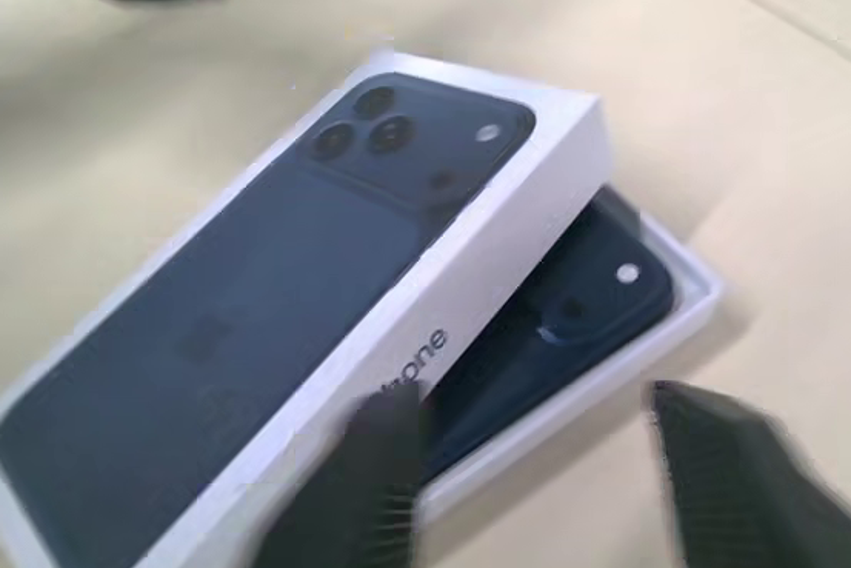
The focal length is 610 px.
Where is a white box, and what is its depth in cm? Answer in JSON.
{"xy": [487, 243], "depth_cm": 13.8}
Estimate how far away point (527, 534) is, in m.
0.141
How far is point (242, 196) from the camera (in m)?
0.176
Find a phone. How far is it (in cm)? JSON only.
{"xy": [193, 367], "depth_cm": 14.1}
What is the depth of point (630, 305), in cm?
15.3
